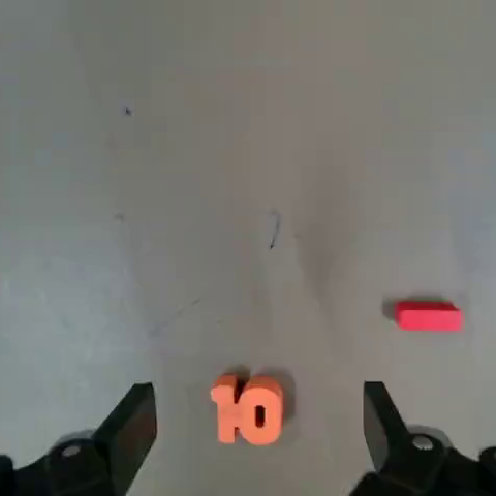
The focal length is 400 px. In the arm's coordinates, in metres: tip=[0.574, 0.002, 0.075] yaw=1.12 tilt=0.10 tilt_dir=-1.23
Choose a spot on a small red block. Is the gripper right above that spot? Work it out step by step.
Small red block: pixel (414, 315)
Where the gripper would land: (278, 322)
Offset right in the picture ≈ 0.072 m
Offset up in the picture ≈ 0.009 m
Picture right, in the arm's axes = (cos(yaw), sin(yaw)) = (cos(1.12), sin(1.12)) = (0.436, 0.900)
Picture up, in the arm's axes = (-sin(yaw), cos(yaw)) = (-0.900, 0.436)
Move = offset right × picture right + offset up × picture up = 0.072 × (0.436, 0.900) + 0.009 × (-0.900, 0.436) = (0.023, 0.069) m
Target = tip + move = (0.574, 0.002) + (0.023, 0.069) = (0.597, 0.071) m
Length of the move = √(0.023² + 0.069²) = 0.073 m
Lined up (within 0.02 m)? 0.073 ≥ 0.02, so no
